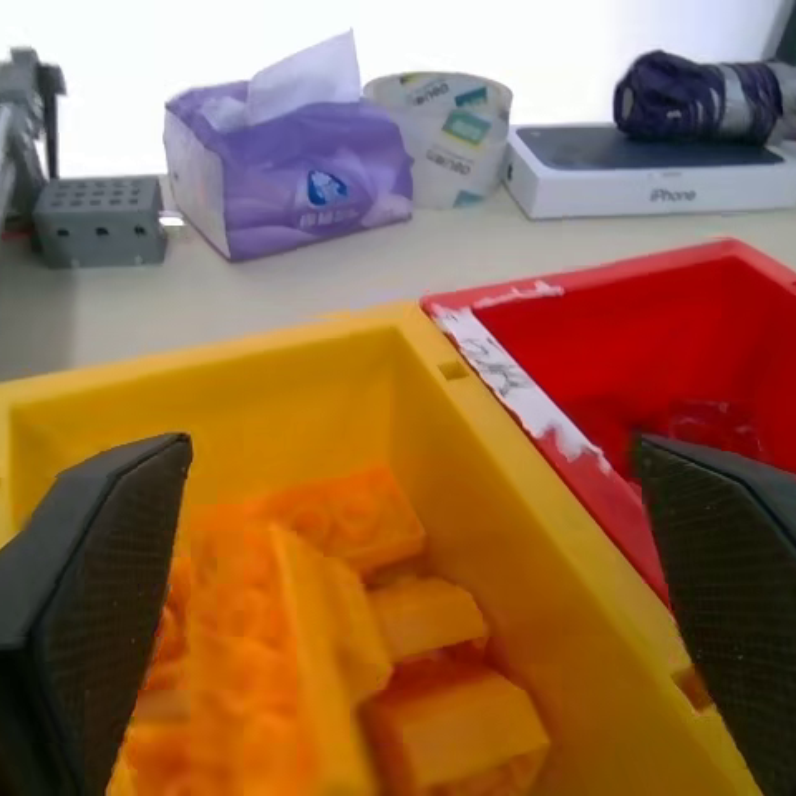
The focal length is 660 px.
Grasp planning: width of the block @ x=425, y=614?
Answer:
About 2.6 centimeters.
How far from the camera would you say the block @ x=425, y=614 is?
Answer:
About 16.8 centimeters.
